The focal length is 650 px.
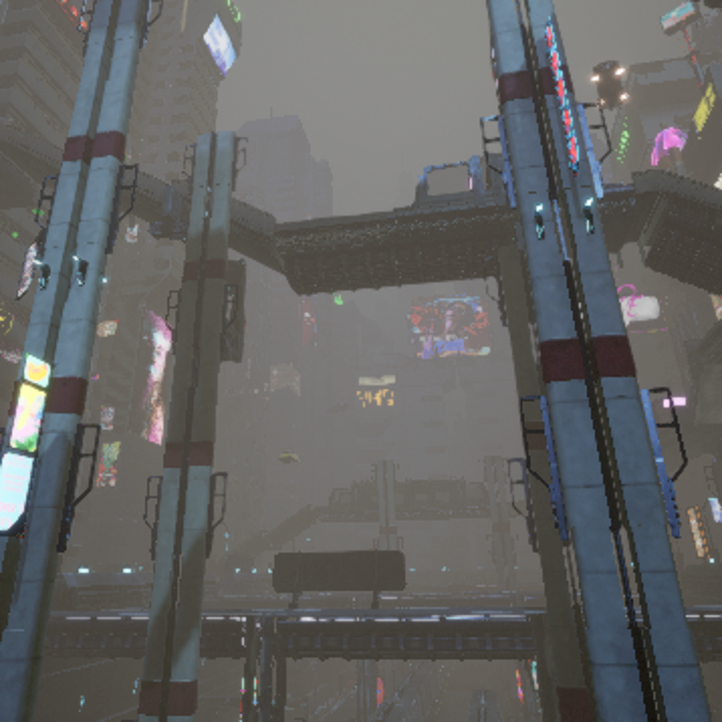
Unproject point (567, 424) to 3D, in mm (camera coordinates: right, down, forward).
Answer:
(5054, 1360, 16538)

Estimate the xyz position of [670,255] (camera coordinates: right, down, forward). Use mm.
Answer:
(14866, -5396, 31130)

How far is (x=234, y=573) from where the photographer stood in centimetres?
7025

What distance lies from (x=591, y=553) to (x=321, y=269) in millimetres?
21473

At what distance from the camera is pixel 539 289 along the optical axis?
57.7 feet

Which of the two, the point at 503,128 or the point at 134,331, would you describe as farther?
the point at 134,331

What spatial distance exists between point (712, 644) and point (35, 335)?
3039 centimetres

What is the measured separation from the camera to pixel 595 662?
15.2 meters

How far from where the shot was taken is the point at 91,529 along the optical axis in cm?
6603

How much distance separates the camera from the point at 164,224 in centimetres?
3426

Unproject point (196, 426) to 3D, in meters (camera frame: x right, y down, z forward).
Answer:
(-7.47, 2.63, 29.75)

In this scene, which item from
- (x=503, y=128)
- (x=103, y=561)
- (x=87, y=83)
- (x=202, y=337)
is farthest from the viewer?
(x=103, y=561)

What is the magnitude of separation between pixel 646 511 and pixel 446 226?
63.9 feet

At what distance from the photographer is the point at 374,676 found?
207 feet

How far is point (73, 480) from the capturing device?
18682 mm

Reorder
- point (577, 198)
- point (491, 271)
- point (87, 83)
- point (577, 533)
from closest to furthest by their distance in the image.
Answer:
point (577, 533) → point (577, 198) → point (87, 83) → point (491, 271)

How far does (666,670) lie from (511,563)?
71432mm

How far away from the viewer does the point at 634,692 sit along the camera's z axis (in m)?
14.9

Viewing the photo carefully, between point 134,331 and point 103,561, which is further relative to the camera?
point 134,331

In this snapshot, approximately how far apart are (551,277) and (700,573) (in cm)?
4383

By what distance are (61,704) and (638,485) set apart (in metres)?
37.1

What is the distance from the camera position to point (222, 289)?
31.8m

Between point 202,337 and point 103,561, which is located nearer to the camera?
point 202,337
